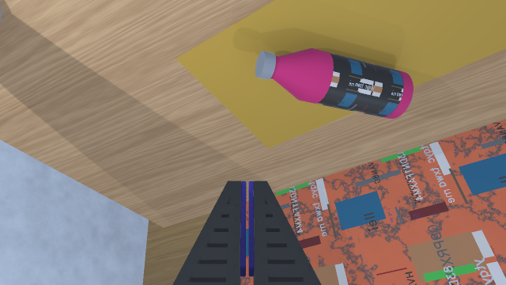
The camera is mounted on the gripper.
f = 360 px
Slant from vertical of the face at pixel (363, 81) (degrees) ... 38°
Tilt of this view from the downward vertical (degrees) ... 53°
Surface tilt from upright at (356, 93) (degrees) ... 66°
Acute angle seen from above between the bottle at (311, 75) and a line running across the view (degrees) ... 20°
